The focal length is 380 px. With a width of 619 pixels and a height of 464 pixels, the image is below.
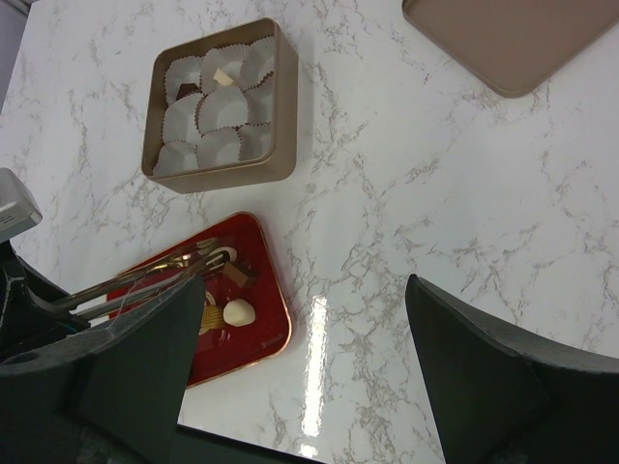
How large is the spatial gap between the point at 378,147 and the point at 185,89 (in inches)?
11.25

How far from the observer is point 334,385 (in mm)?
376

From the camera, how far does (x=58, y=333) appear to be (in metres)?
0.33

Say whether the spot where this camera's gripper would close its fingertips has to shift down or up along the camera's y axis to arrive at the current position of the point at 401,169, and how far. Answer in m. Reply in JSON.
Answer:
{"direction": "up", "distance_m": 0.088}

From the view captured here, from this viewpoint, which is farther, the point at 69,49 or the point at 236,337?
the point at 69,49

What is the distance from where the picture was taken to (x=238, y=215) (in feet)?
1.44

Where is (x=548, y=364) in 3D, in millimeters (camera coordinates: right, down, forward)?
(41, 22, 63)

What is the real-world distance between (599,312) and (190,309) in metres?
0.34

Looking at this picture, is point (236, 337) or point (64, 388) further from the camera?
point (236, 337)

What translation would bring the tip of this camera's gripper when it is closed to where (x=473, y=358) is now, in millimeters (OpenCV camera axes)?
(41, 9, -60)

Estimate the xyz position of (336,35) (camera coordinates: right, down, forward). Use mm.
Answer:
(35, -247, 469)

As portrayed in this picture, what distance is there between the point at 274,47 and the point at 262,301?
30.5 centimetres

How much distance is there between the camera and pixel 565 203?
0.34 m

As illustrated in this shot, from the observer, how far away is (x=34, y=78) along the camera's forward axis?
2.313ft

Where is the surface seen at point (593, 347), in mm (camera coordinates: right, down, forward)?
(233, 93, 305)

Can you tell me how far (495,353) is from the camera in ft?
0.26

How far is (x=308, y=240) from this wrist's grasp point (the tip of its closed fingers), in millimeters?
272

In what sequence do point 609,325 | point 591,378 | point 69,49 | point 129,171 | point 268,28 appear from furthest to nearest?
point 69,49, point 129,171, point 268,28, point 609,325, point 591,378

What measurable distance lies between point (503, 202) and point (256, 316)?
27.8cm

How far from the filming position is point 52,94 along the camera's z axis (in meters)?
0.67

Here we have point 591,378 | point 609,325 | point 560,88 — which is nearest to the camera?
point 591,378

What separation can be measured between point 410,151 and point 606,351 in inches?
9.66

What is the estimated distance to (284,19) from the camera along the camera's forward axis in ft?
1.66

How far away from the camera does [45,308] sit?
0.979 ft

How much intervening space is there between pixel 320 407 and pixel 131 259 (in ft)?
1.05

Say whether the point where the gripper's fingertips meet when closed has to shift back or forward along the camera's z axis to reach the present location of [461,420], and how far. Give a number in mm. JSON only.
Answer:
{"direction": "back", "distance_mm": 53}

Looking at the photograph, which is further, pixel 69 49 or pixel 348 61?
pixel 69 49
